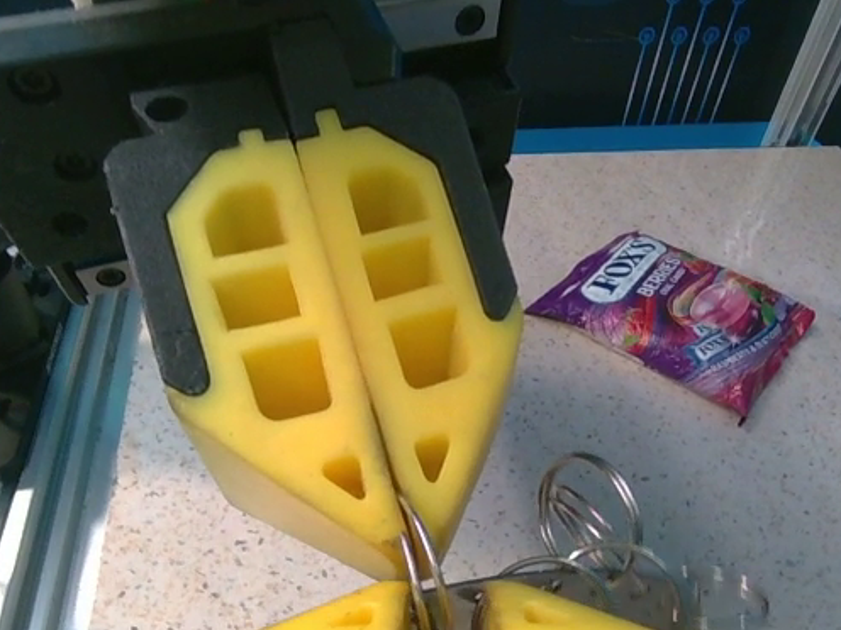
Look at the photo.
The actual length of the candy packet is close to 163 millimetres.
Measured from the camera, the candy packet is 444 millimetres away.
